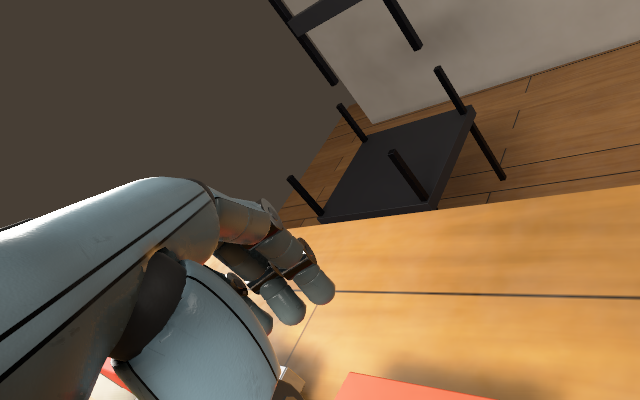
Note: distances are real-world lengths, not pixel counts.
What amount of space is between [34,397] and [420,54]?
2840 millimetres

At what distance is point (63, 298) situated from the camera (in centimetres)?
7.2

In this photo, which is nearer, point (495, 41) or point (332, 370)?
point (332, 370)

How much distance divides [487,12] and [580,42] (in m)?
0.454

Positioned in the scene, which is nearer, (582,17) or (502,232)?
(502,232)

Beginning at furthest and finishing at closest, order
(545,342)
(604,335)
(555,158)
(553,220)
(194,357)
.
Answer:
1. (555,158)
2. (553,220)
3. (545,342)
4. (604,335)
5. (194,357)

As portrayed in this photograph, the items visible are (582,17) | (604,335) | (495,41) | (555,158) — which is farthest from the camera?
(495,41)

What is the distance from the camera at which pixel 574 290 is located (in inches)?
13.84

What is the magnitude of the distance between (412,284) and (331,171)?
106.34 inches

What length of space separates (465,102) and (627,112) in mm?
944

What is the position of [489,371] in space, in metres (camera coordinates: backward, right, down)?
(-0.347, 0.123, 0.124)

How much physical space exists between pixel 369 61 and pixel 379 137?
1280mm

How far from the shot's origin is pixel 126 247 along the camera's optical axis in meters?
0.096

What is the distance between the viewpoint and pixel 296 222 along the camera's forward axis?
115.57 inches

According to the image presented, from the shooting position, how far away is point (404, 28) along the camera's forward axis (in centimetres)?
140.7

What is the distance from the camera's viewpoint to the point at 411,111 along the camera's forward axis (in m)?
3.042

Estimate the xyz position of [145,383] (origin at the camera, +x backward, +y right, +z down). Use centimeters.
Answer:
(-10.0, -3.6, 3.8)

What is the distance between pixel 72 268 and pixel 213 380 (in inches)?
1.56

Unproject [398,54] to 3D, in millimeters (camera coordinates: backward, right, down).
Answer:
(-2770, 454, -841)

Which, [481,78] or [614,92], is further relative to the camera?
[481,78]

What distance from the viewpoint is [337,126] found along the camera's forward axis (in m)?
3.657

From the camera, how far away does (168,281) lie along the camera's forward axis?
4.05 inches

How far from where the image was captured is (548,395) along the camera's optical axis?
1.017 ft
